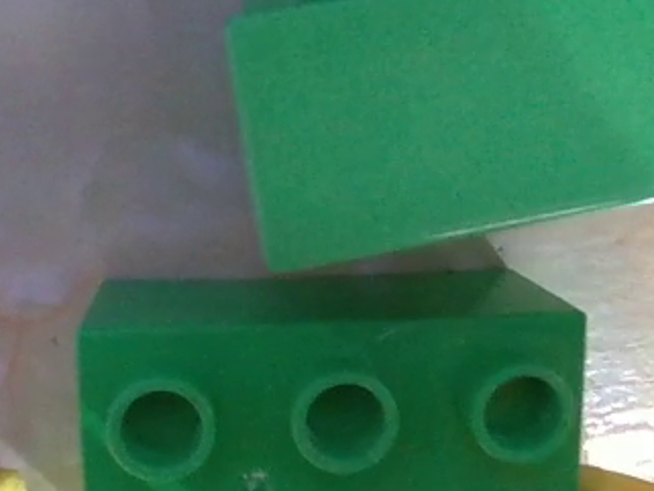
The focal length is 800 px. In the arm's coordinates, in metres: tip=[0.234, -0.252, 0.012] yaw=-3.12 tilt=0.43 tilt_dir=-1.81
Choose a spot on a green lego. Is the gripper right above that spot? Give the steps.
Green lego: at (335, 455)
Where the gripper would land: (278, 455)
Error right in the picture ≈ 0.002 m
Error up in the picture ≈ 0.009 m
Picture right, in the arm's axes = (cos(yaw), sin(yaw)) = (cos(-3.12), sin(-3.12)) = (-1.000, -0.022)
Picture up, in the arm's axes = (-sin(yaw), cos(yaw)) = (0.022, -1.000)
Move = error right × picture right + error up × picture up = 0.002 × (-1.000, -0.022) + 0.009 × (0.022, -1.000) = (-0.002, -0.009) m
New position = tip + move = (0.234, -0.252) + (-0.002, -0.009) = (0.232, -0.261) m
Length of the move = √((-0.002)² + (-0.009)²) = 0.009 m
Lined up (within 0.02 m)? 0.009 < 0.02, so yes
